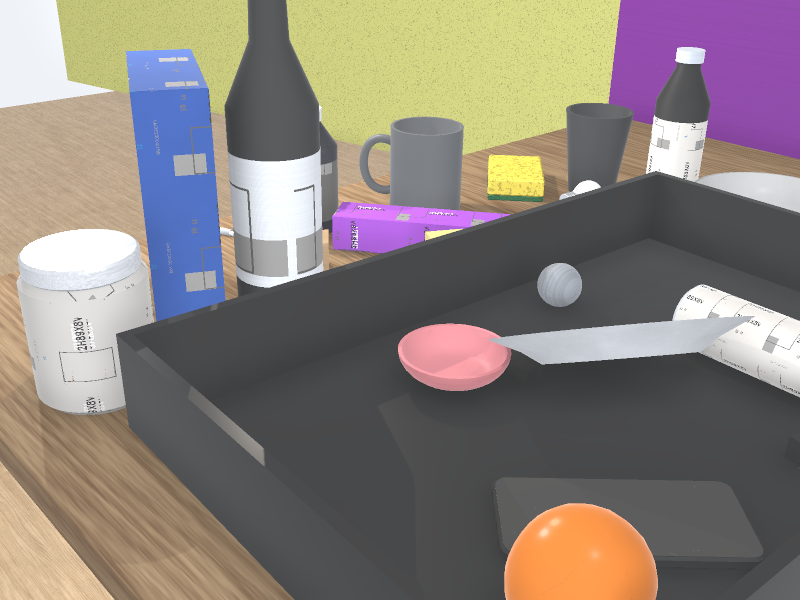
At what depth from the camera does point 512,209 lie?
1.05 m

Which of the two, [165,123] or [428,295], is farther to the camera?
[428,295]

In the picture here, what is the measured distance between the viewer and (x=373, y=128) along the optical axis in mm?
4159

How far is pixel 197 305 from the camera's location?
2.346ft

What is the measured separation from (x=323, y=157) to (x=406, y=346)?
1.012 ft

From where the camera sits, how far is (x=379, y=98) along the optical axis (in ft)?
13.38

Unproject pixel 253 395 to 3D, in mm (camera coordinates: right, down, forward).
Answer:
(-110, 71, 665)

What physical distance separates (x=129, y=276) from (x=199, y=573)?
0.22 meters

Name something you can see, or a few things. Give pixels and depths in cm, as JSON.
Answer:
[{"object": "box", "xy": [177, 179], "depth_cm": 66.7}, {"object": "phone", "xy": [652, 507], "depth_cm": 54.2}]

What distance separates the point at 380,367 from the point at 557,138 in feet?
2.42

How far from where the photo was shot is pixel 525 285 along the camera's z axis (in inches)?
33.45

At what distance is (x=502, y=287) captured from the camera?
2.731 ft

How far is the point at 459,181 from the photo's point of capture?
3.295 ft

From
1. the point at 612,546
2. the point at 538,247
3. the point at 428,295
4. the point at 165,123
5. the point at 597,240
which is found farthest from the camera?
the point at 597,240

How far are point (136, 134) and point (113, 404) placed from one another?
7.71 inches

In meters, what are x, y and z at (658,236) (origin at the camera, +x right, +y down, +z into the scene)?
(0.277, -0.068, 0.954)

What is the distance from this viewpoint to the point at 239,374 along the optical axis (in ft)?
2.19

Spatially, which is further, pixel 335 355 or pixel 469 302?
pixel 469 302
